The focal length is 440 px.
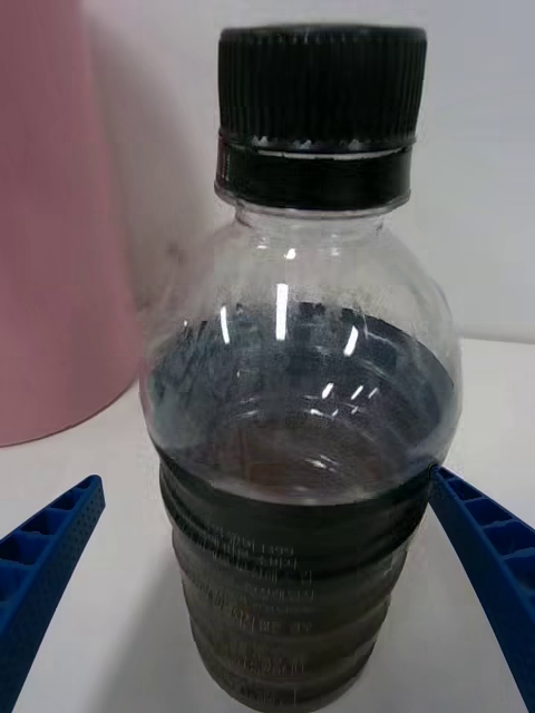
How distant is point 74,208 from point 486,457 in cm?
24.5

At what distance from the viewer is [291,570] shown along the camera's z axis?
90 mm

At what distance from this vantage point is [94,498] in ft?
0.444

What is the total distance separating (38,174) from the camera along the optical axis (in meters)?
0.184

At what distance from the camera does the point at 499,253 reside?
0.295 metres

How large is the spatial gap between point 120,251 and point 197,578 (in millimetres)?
202

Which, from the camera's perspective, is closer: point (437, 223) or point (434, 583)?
point (434, 583)

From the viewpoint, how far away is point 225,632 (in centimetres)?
11.6

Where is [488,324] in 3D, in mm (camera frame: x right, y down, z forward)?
(169, -26, 326)

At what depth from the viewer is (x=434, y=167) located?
10.70 inches

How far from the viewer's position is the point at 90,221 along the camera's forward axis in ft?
0.716

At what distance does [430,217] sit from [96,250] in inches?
8.31

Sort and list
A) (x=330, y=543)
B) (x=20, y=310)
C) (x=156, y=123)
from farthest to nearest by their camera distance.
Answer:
1. (x=156, y=123)
2. (x=20, y=310)
3. (x=330, y=543)

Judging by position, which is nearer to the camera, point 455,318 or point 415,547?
point 415,547

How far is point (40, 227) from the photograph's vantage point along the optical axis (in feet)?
0.637

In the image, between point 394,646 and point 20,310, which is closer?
point 394,646

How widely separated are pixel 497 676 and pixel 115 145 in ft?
1.129

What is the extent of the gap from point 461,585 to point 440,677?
0.124 ft

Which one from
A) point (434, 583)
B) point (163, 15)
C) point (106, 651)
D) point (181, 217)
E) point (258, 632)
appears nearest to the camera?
point (258, 632)

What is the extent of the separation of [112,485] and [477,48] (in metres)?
0.302

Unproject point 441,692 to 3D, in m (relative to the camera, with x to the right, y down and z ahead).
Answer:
(0.061, 0.114, 0.149)

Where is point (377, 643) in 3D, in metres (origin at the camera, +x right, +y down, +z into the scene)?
(0.042, 0.105, 0.161)

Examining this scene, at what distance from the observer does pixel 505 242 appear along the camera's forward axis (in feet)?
0.953
